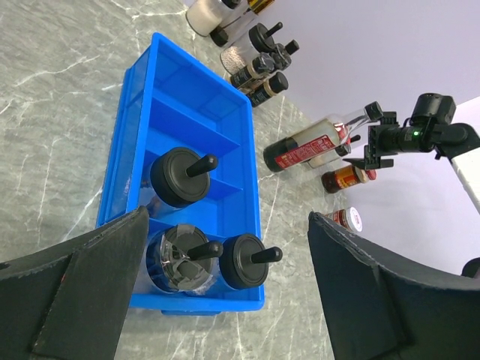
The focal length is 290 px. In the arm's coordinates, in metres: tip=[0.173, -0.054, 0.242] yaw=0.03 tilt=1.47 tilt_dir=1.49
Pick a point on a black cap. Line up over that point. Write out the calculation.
Black cap: at (181, 189)
Spot straight below the gripper: (54, 280)
Error right in the picture ≈ 0.054 m
Error up in the picture ≈ 0.083 m
Picture right, in the arm's axes = (cos(yaw), sin(yaw)) = (cos(0.03), sin(0.03)) = (1.000, 0.030)
Picture up, in the arm's axes = (-sin(yaw), cos(yaw)) = (-0.030, 1.000)
Move = error right * picture right + error up * picture up = 0.054 * (1.000, 0.030) + 0.083 * (-0.030, 1.000) = (0.052, 0.085) m
New position = tip + move = (0.173, -0.054) + (0.052, 0.085) = (0.225, 0.031) m
Distance to move = sqrt(0.052^2 + 0.085^2) = 0.100 m
Lined up before the move (within 0.02 m)? 0.100 >= 0.02, so no
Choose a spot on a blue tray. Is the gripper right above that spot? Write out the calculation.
Blue tray: at (184, 103)
Spot straight below the gripper: (54, 280)
Error right in the picture ≈ 0.109 m
Error up in the picture ≈ 0.319 m
Picture right, in the arm's axes = (cos(yaw), sin(yaw)) = (cos(0.03), sin(0.03)) = (1.000, 0.030)
Picture up, in the arm's axes = (-sin(yaw), cos(yaw)) = (-0.030, 1.000)
Move = error right * picture right + error up * picture up = 0.109 * (1.000, 0.030) + 0.319 * (-0.030, 1.000) = (0.099, 0.322) m
New position = tip + move = (0.173, -0.054) + (0.099, 0.322) = (0.272, 0.268) m
Distance to move = sqrt(0.099^2 + 0.322^2) = 0.337 m
Lined up (within 0.02 m)? 0.337 >= 0.02, so no
